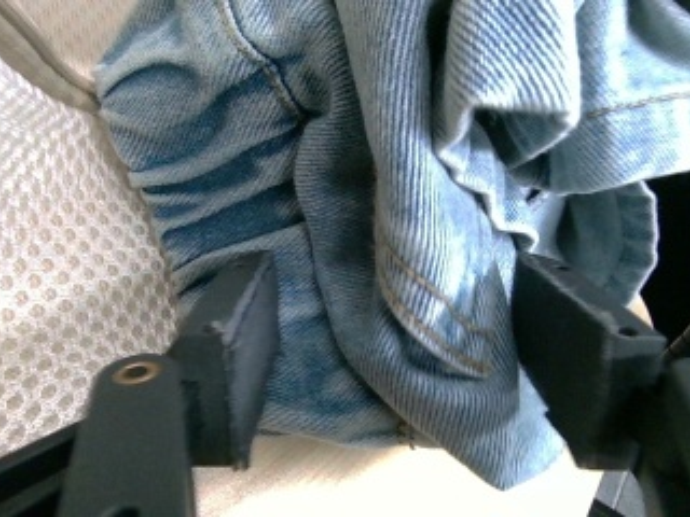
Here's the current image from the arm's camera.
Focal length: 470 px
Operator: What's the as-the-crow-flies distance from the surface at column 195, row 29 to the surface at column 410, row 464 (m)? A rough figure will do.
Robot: Roughly 0.14 metres.
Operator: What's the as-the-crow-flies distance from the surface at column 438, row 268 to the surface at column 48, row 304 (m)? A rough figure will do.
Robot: Roughly 0.08 metres.
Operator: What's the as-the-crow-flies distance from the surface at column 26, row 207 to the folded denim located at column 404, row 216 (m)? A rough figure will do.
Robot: Roughly 0.08 metres.
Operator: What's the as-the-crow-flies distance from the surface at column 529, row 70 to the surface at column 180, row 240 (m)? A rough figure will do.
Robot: Roughly 0.08 metres.
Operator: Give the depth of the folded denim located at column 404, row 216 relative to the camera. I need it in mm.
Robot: Roughly 98 millimetres.
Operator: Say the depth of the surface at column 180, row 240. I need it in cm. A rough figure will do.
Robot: Roughly 11 centimetres.
